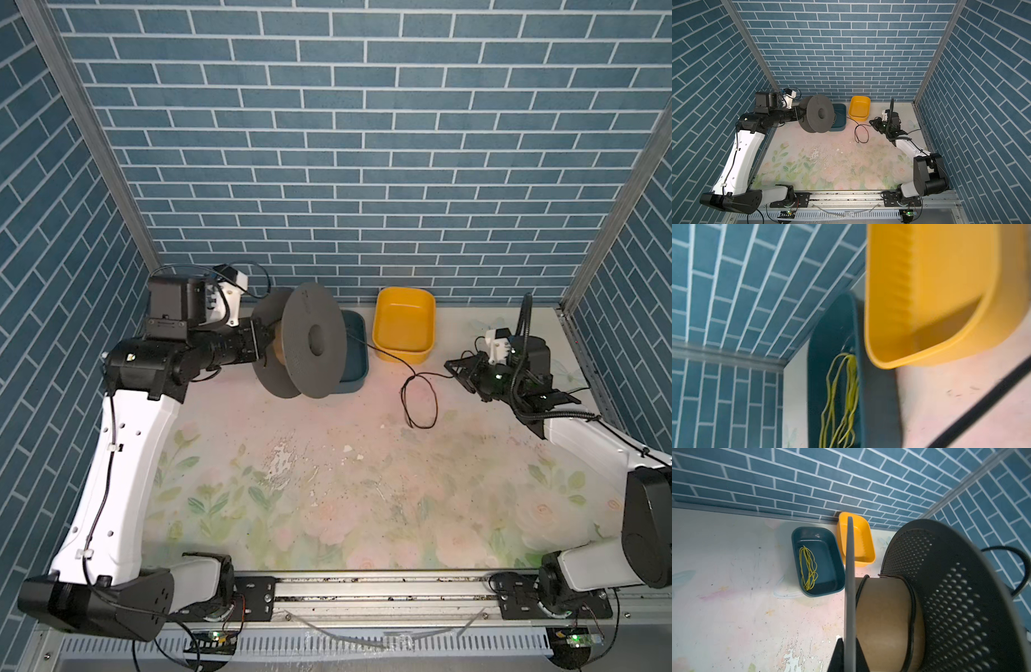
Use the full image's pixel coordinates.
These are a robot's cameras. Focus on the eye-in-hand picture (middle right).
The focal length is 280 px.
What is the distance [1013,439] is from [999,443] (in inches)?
0.51

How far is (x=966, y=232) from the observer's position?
31.0 cm

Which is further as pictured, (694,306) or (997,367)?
(694,306)

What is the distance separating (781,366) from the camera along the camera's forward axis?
2.932 feet

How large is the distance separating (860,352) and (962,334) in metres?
0.147

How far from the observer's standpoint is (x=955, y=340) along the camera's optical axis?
207 mm

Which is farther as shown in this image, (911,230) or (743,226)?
(743,226)

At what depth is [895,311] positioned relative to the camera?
0.347 meters

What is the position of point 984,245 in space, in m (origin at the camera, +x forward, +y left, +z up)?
(0.285, -0.129, 0.079)

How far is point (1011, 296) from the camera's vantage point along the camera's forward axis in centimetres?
20.8

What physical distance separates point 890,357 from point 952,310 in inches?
3.14

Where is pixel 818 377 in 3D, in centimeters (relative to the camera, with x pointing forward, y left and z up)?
(47.1, 5.5, -7.0)

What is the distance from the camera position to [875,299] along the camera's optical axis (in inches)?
13.38

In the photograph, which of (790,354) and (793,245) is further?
(790,354)

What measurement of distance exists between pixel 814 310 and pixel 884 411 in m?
0.404

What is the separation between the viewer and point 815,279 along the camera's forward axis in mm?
584

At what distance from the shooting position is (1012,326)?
0.736ft

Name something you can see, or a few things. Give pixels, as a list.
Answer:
- cable (961, 423)
